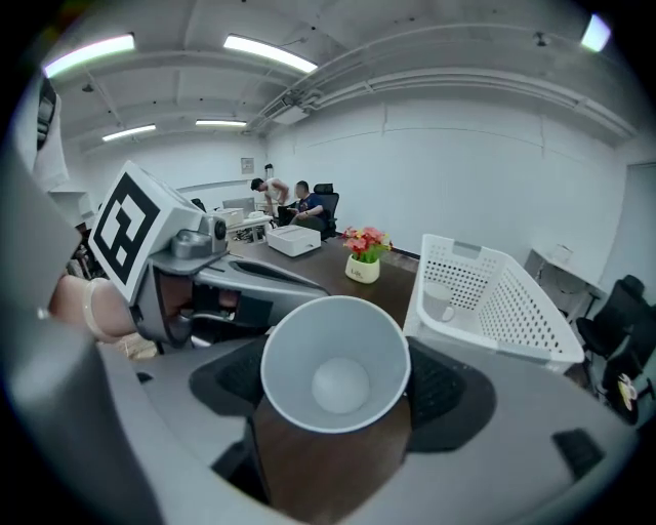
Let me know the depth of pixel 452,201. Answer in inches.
about 72.8 inches
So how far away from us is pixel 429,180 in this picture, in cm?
about 196.9 centimeters
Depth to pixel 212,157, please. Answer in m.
about 3.379 meters
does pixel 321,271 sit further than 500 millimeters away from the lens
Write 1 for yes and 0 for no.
1
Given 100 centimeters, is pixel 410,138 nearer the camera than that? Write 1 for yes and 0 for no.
0
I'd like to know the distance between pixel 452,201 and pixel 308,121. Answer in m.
about 3.749 meters
